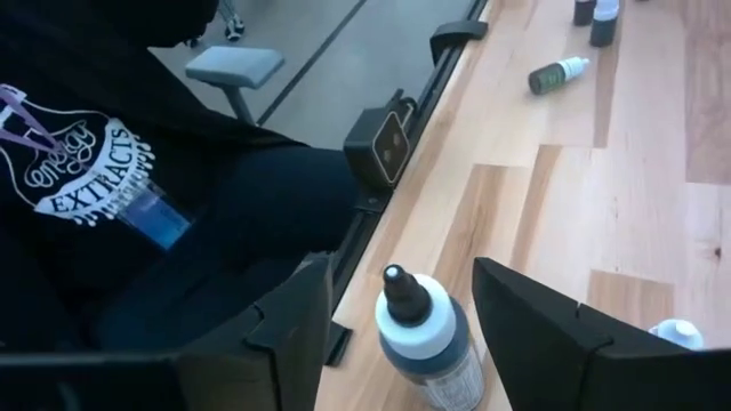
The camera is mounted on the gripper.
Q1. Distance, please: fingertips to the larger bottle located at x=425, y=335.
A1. ~1.1 inches

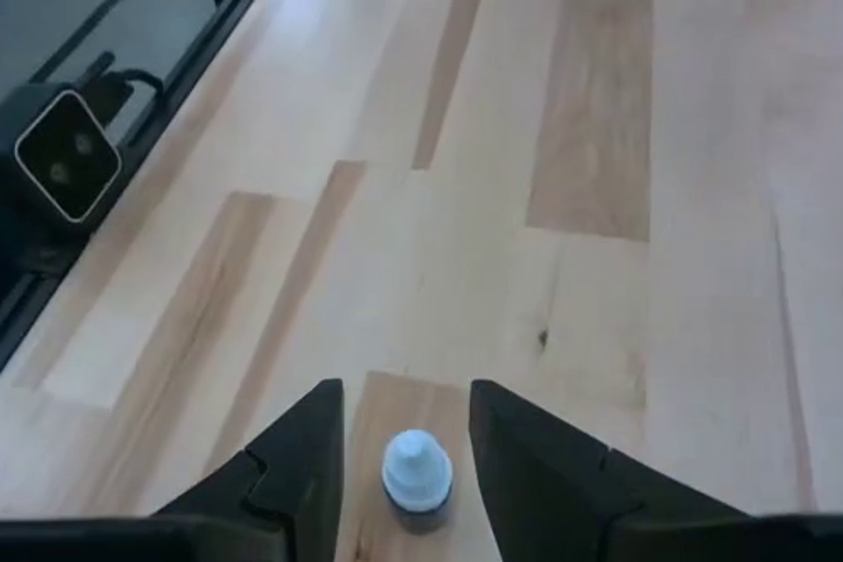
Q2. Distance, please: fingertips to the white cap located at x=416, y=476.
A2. ~1.2 inches

